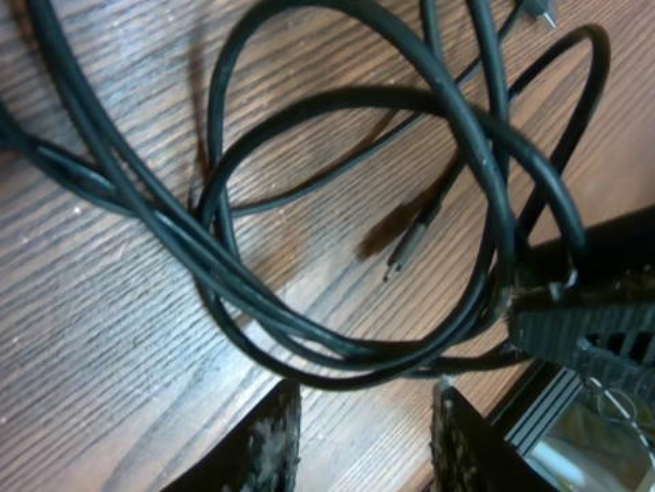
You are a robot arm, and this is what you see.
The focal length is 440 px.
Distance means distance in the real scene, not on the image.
Going straight from the spot at pixel (348,51) to the spot at pixel (101,353) covers 4.9 in.
The distance from the camera to the spot at pixel (101,353) is 5.5 in.
When the spot at pixel (558,84) and the spot at pixel (133,297) are compared by distance to the camera, the closer is the spot at pixel (133,297).
Relative to the camera, the spot at pixel (369,205) sits at a depth of 7.0 in.
Given the spot at pixel (268,310) and the spot at pixel (453,403), the farther one from the lens is the spot at pixel (268,310).
Looking through the camera, the spot at pixel (348,51) is about 5.9 in away.
